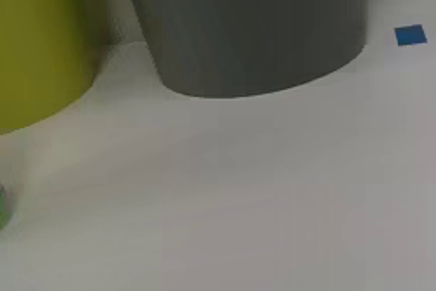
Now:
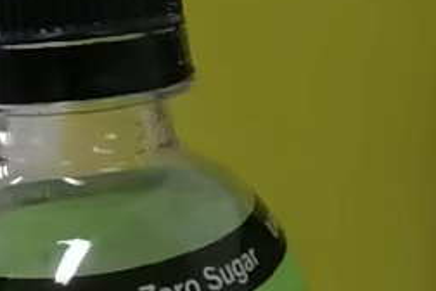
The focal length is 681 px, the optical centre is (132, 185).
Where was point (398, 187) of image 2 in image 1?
out of view
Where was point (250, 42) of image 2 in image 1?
out of view
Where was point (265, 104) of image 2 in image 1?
out of view
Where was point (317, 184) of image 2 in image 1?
out of view
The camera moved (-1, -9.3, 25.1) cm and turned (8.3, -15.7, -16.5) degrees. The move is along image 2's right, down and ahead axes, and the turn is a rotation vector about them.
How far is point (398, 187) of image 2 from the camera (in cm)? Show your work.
In image 1: out of view, so can't triangulate
Depth by eye ~ 22.0 cm
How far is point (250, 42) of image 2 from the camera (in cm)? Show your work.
In image 1: out of view, so can't triangulate
Depth by eye ~ 20.4 cm
